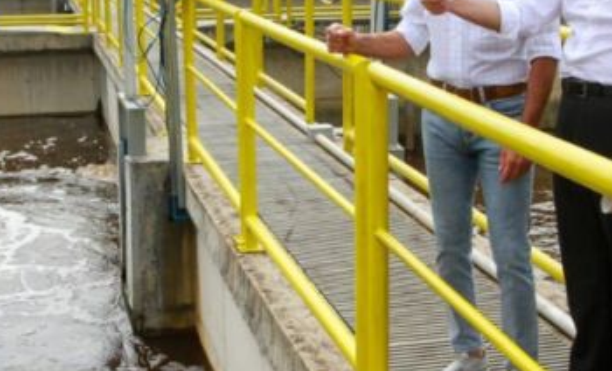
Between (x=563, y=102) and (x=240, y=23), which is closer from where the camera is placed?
(x=563, y=102)

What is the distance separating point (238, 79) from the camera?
15.9 feet

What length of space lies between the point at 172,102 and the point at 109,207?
394cm

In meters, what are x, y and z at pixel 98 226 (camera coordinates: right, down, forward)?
(-1.72, 0.34, 9.31)

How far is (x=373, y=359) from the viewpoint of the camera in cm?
310

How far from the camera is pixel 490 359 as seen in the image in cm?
374

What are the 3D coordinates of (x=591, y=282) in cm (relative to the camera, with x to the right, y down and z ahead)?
(75, 25, 300)

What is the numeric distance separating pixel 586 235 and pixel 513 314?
0.39 metres

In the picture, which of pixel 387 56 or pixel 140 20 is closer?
pixel 387 56

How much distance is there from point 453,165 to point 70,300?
471 cm

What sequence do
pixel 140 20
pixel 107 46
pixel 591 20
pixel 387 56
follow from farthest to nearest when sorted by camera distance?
pixel 107 46 > pixel 140 20 > pixel 387 56 > pixel 591 20

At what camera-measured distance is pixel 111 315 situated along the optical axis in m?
7.18

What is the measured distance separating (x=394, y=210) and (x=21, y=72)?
8.74 metres

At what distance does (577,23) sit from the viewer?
2970 mm

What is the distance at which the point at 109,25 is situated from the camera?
11.6m

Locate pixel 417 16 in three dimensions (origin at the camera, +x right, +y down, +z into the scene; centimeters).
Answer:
(35, -54, 357)

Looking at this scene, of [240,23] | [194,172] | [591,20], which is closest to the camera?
[591,20]

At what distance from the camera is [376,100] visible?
2.94 meters

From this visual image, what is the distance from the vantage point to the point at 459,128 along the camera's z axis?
3277mm

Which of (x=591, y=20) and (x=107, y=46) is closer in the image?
(x=591, y=20)

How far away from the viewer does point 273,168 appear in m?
6.51

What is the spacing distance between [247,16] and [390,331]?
1.46 meters

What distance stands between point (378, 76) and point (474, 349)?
958 millimetres
